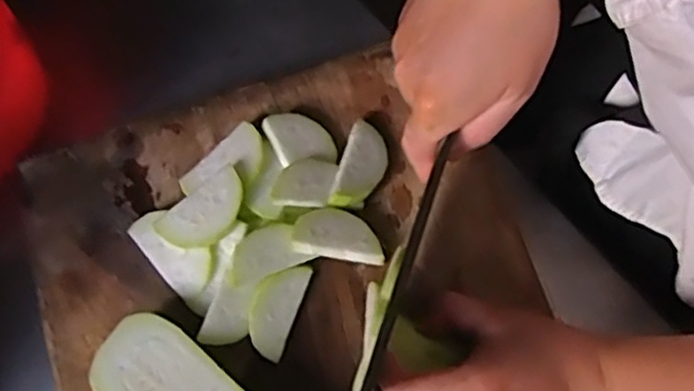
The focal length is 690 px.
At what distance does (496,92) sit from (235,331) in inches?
8.77

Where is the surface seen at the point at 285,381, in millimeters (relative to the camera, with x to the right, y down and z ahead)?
(-38, 117, 443)

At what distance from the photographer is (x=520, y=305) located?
44.1 cm

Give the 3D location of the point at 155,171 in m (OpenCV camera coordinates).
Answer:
(-0.132, -0.017, 0.481)

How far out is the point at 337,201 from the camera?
17.84 inches

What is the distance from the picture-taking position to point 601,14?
0.399 metres

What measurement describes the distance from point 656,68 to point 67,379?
0.392 meters

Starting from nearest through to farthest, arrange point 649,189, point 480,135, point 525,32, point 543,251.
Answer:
point 525,32 → point 480,135 → point 649,189 → point 543,251

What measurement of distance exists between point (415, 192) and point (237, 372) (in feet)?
0.537

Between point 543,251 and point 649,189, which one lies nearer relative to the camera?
point 649,189

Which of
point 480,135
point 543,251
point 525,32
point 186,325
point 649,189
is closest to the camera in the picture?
point 525,32

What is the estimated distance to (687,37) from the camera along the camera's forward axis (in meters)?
0.287

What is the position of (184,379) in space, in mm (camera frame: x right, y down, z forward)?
(-98, 111, 426)

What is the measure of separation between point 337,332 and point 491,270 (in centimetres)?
10.7

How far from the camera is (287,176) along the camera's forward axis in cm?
45.4

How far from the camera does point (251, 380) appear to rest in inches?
17.31

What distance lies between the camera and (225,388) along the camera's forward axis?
0.425 metres

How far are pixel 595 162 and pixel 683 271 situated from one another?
8.1 centimetres

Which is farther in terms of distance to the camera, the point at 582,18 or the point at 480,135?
the point at 582,18

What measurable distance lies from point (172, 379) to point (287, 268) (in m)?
0.096

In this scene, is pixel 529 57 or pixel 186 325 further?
pixel 186 325

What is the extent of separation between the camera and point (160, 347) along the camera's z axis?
431 mm

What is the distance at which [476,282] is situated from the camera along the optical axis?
446 mm
